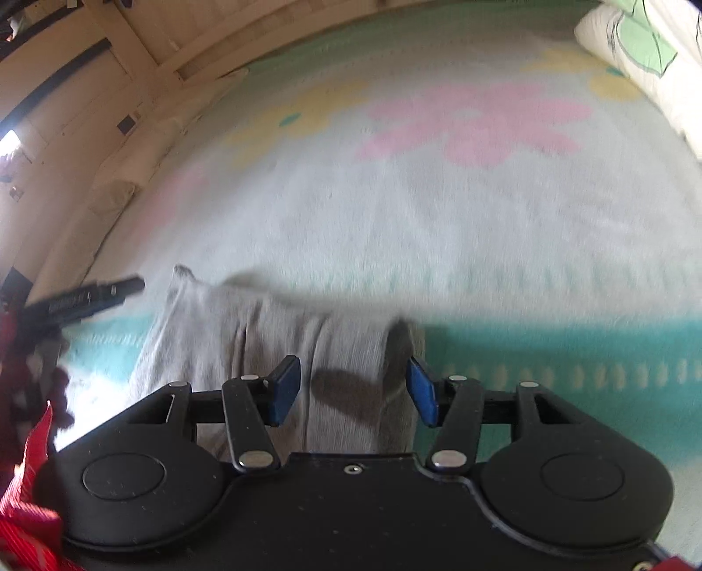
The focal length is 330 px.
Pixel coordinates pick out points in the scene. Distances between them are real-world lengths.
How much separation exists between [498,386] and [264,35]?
1.32 meters

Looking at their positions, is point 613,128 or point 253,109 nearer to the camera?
point 613,128

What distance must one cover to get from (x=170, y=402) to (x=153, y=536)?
0.05 m

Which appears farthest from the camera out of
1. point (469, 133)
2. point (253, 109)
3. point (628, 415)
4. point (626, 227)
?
point (253, 109)

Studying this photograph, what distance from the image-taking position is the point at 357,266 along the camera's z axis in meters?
0.30

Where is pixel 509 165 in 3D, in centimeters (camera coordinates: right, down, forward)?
(15.6, -13.6, 29.4)

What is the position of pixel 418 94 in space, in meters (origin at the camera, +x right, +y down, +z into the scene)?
(0.094, -0.321, 0.440)

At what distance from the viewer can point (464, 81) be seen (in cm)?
41.9

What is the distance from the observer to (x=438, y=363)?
8.66 inches

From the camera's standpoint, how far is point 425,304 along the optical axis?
0.819 feet

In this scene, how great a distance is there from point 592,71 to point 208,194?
700mm

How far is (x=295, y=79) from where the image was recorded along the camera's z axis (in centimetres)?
71.7

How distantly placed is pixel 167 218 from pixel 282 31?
870 mm

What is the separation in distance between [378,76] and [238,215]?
0.39 meters

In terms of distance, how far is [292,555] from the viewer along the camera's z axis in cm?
3.7

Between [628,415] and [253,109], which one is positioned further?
[253,109]

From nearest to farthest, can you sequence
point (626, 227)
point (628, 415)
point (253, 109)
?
1. point (628, 415)
2. point (626, 227)
3. point (253, 109)

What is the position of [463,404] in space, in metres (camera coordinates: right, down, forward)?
(0.028, 0.029, 0.082)

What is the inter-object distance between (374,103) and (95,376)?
0.64m

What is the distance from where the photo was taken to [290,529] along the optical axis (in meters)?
0.04

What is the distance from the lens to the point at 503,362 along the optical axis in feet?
0.66

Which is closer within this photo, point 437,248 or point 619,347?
point 619,347

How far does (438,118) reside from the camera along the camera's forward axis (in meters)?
0.38
